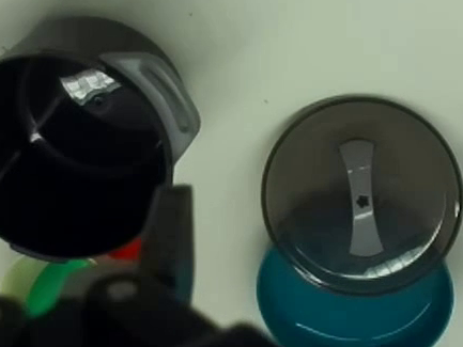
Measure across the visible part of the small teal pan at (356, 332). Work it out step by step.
Physical span ≈ 11.2 cm
Opposite edges: (258, 306), (447, 323)
Span in the image = √((447 - 258)² + (323 - 306)²) = 190 px
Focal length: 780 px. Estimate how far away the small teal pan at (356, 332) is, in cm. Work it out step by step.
Depth = focal length × physical span / span in the image = 780 × 11.2 / 190 = 46.0 cm
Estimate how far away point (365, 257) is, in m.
0.457
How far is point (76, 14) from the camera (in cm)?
44.4
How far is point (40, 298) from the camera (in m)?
0.452
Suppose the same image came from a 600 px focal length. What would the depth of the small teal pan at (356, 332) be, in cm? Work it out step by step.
Depth = focal length × physical span / span in the image = 600 × 11.2 / 190 = 35.4 cm
